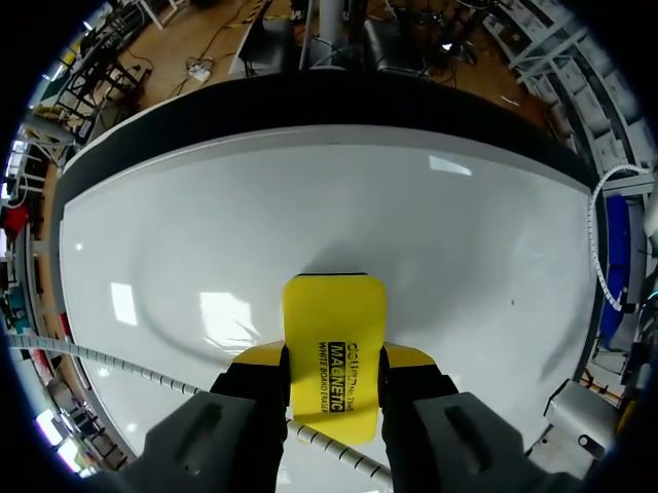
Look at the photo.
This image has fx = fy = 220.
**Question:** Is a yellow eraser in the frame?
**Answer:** Yes

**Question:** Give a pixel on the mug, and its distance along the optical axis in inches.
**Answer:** No mug in view

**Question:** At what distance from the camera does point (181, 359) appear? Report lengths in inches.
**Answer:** ~5.1 in

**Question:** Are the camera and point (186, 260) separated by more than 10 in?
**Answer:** No

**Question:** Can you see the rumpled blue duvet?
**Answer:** No

